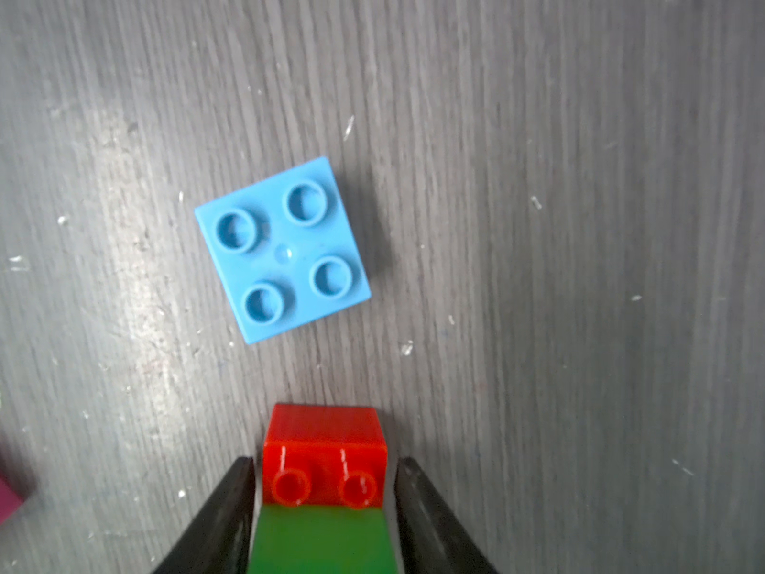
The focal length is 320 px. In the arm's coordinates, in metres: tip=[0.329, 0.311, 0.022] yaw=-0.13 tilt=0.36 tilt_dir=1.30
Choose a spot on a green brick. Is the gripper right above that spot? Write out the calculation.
Green brick: at (307, 539)
Where the gripper would land: (339, 472)
Gap right in the picture ≈ -0.008 m
Gap up in the picture ≈ 0.001 m
Picture right, in the arm's axes = (cos(yaw), sin(yaw)) = (cos(-0.13), sin(-0.13)) = (0.992, -0.130)
Picture up, in the arm's axes = (-sin(yaw), cos(yaw)) = (0.130, 0.992)
Move = gap right · picture right + gap up · picture up = -0.008 · (0.992, -0.130) + 0.001 · (0.130, 0.992) = (-0.008, 0.002) m
Target = tip + move = (0.329, 0.311) + (-0.008, 0.002) = (0.321, 0.313) m
Length of the move = √((-0.008)² + 0.002²) = 0.008 m
Lined up (within 0.02 m)? 0.008 < 0.02, so yes
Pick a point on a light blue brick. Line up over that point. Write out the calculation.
Light blue brick: at (278, 236)
Where the gripper would land: (339, 472)
Gap right in the picture ≈ -0.015 m
Gap up in the picture ≈ 0.064 m
Picture right, in the arm's axes = (cos(yaw), sin(yaw)) = (cos(-0.13), sin(-0.13)) = (0.992, -0.130)
Picture up, in the arm's axes = (-sin(yaw), cos(yaw)) = (0.130, 0.992)
Move = gap right · picture right + gap up · picture up = -0.015 · (0.992, -0.130) + 0.064 · (0.130, 0.992) = (-0.007, 0.065) m
Target = tip + move = (0.329, 0.311) + (-0.007, 0.065) = (0.322, 0.376) m
Length of the move = √((-0.007)² + 0.065²) = 0.065 m
Lined up already (within 0.02 m)? 0.065 ≥ 0.02, so no
